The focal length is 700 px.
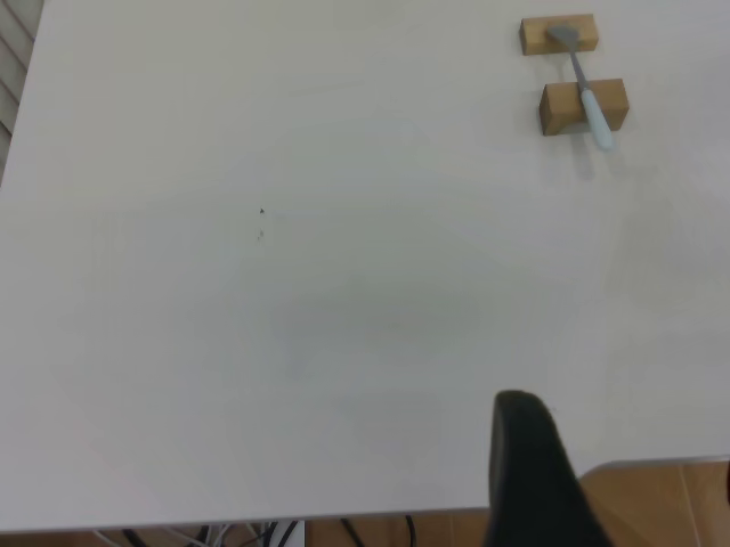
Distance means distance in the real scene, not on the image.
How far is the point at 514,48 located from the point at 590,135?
10.8 centimetres

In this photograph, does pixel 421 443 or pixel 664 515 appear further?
pixel 664 515

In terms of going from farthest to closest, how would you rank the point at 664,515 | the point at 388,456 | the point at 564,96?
1. the point at 664,515
2. the point at 564,96
3. the point at 388,456

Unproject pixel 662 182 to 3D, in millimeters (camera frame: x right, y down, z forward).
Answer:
(224, -77, 545)

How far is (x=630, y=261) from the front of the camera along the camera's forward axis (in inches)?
20.42

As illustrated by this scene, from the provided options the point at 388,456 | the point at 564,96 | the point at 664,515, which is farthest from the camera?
the point at 664,515

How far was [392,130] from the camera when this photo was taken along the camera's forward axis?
581 mm

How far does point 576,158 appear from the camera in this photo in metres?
0.559

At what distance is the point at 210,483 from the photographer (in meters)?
0.466

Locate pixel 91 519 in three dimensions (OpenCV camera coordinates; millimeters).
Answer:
(-183, 155, 461)

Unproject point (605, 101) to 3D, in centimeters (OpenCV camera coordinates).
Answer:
(17.8, -13.8, 54.0)

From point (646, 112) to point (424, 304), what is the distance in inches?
9.82

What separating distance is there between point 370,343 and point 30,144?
1.117ft

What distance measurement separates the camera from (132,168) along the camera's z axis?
578 mm

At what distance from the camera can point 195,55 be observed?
2.056 feet

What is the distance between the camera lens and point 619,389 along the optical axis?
1.569 ft

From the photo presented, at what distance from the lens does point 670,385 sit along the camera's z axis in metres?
0.478

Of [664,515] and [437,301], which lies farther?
[664,515]

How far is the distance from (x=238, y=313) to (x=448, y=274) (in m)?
0.159

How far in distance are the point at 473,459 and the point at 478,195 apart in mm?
464

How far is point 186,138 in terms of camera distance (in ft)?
1.928

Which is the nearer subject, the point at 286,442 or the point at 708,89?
the point at 286,442

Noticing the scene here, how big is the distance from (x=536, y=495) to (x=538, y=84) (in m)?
0.545
